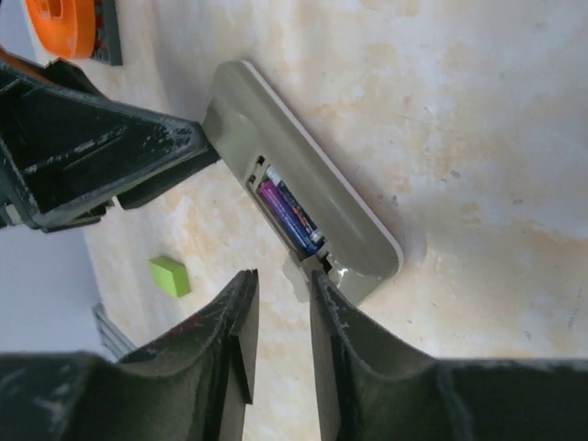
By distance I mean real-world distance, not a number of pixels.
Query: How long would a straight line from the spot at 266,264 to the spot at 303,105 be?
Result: Around 10.2 cm, point to point.
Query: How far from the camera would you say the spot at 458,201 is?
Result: 14.1 cm, roughly.
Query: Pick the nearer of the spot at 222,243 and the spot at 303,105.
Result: The closer one is the spot at 303,105.
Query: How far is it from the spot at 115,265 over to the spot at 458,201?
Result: Around 46.3 cm.
